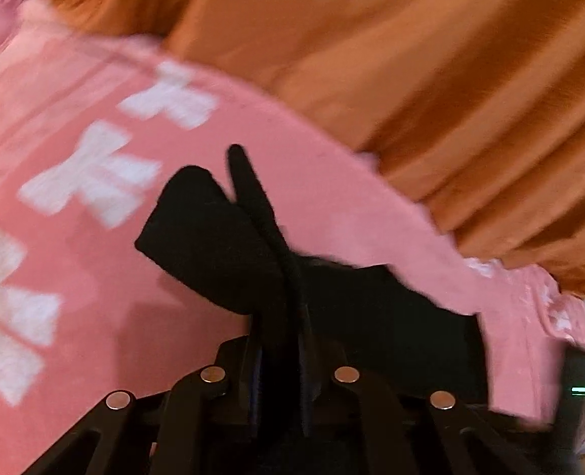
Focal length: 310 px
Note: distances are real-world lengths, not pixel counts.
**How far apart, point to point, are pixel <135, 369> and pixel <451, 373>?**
About 29.0 cm

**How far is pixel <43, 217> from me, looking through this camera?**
About 15.8 cm

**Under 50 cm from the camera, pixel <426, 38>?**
Yes

